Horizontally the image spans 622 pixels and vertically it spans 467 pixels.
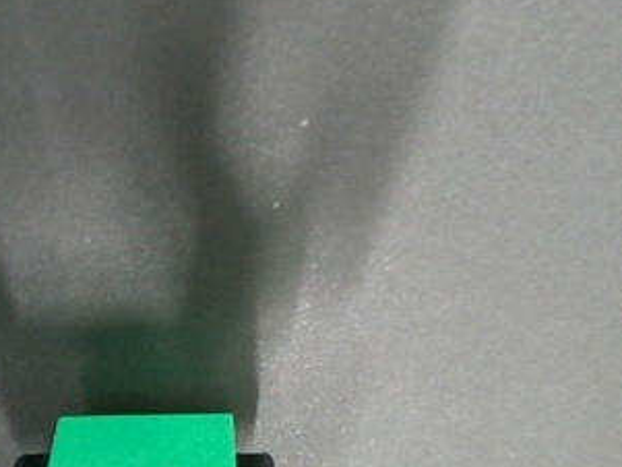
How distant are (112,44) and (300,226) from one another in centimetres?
4.6

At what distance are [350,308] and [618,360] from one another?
5.6cm

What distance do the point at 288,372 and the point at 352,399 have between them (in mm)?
15

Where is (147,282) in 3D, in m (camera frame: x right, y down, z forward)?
(-0.030, 0.009, 0.145)

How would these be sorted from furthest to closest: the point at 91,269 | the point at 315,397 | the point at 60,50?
the point at 315,397, the point at 91,269, the point at 60,50

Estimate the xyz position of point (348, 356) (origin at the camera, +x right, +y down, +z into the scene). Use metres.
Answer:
(0.007, 0.024, 0.159)

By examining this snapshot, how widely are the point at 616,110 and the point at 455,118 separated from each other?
27 millimetres

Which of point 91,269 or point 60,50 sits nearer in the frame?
point 60,50

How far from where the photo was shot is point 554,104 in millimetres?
138

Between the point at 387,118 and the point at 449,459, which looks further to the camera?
the point at 449,459

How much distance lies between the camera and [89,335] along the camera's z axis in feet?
0.490

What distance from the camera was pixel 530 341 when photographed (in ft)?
0.535

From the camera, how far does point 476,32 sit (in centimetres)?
13.0

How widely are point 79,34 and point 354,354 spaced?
0.263 ft

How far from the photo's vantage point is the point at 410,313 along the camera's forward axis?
156 mm

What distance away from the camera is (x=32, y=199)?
5.26 inches

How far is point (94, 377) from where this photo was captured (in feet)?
0.506

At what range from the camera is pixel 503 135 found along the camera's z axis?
5.51 inches

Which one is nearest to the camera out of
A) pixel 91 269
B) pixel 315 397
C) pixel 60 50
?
pixel 60 50

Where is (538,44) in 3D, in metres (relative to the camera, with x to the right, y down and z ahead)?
(0.035, -0.030, 0.133)

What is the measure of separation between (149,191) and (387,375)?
6.2cm

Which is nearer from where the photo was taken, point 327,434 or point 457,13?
point 457,13

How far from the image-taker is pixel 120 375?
6.10 inches
